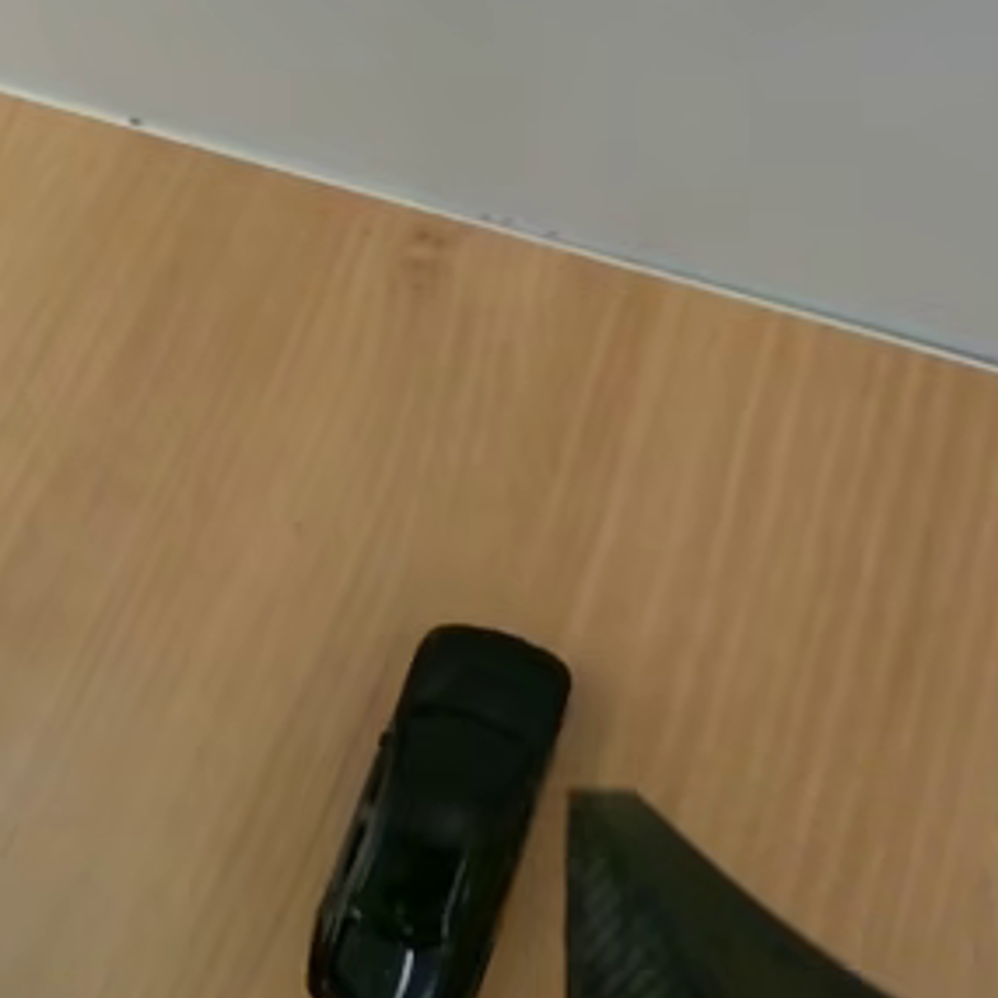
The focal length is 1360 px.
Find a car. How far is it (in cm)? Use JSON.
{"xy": [439, 835], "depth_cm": 21.2}
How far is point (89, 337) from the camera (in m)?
0.28
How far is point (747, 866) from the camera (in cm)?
22.5
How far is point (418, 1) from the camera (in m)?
0.22
